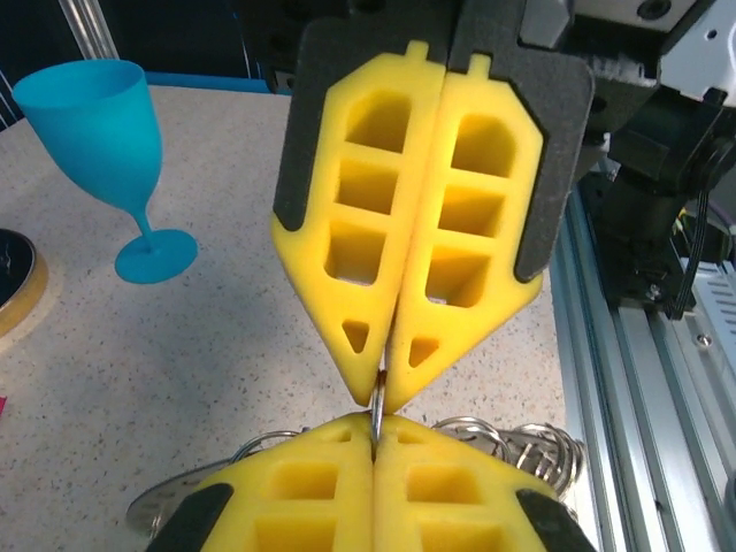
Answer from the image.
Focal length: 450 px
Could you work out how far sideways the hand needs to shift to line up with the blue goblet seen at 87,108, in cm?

18.4 cm to the left

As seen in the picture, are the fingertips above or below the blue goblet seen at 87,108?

below

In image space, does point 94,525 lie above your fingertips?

no

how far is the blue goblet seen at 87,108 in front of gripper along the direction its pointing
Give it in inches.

9.0 in

